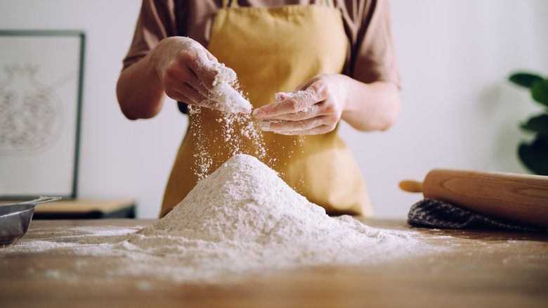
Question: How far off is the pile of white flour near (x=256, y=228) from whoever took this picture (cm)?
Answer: About 54.5 cm.

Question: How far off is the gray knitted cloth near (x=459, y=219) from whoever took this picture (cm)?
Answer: About 73.4 cm.

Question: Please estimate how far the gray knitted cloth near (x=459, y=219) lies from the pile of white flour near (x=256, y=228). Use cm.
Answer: About 38.0 cm.

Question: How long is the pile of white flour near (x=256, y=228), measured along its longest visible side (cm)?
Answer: About 36.2 cm.

